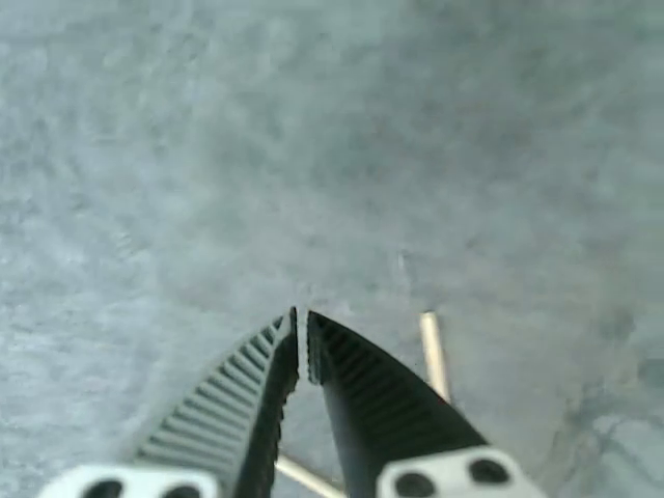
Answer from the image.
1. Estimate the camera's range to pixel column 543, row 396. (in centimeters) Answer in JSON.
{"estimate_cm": 20.8}
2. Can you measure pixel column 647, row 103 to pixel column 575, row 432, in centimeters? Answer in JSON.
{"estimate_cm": 15.0}
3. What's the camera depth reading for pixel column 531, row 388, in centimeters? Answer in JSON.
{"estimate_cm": 20.5}
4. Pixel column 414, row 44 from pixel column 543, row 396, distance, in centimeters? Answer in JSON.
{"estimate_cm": 15.9}
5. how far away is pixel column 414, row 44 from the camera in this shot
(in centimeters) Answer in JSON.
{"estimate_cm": 13.9}
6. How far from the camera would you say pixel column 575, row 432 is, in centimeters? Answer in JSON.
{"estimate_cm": 21.9}
